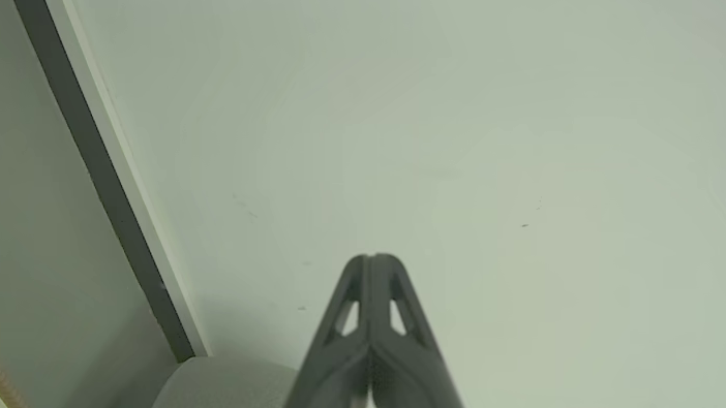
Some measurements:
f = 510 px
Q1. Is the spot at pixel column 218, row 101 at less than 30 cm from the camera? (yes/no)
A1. no

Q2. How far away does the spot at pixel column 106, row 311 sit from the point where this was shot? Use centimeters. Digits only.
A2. 71.7

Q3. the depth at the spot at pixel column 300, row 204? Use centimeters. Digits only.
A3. 67.7

